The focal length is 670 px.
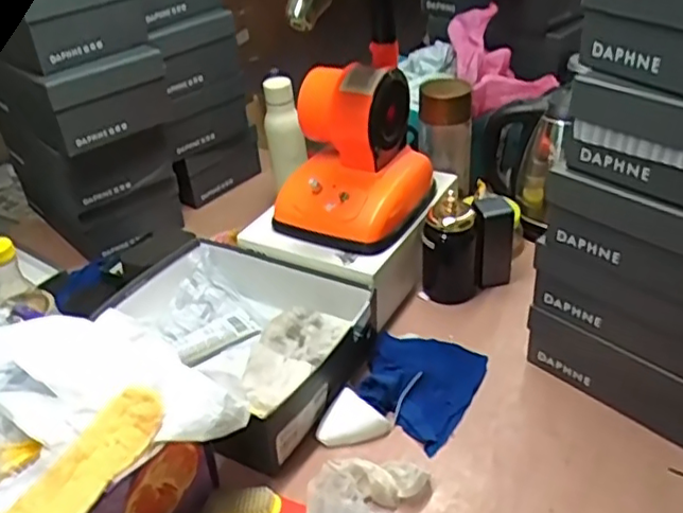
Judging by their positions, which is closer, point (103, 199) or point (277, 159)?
point (103, 199)

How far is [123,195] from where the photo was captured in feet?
3.49

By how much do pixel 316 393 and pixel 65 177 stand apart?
20.04 inches

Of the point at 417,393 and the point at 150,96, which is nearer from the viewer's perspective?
the point at 417,393

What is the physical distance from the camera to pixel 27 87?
917 mm

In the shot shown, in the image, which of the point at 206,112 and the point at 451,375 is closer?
the point at 451,375

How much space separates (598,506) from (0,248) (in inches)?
29.73

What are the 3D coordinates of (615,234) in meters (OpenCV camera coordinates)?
(0.276, -0.022, 0.679)

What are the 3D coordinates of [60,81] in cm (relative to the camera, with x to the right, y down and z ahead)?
(-37.1, -23.2, 89.4)

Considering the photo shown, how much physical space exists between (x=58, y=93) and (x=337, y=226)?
0.41 metres

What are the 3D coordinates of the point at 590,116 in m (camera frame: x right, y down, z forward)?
(0.255, -0.144, 0.692)

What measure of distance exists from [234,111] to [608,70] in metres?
0.69

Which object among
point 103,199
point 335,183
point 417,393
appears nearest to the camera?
point 417,393

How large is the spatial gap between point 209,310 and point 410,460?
1.180ft

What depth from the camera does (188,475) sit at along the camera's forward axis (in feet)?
2.27

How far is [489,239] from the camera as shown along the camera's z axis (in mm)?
952

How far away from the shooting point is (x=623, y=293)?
2.350 ft

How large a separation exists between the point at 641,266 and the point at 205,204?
801mm

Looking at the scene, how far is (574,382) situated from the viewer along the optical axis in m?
0.83

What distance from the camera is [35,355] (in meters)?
0.67

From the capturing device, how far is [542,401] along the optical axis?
2.716 feet

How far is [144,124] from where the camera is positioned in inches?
40.04

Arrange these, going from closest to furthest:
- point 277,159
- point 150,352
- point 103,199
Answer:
point 150,352
point 103,199
point 277,159
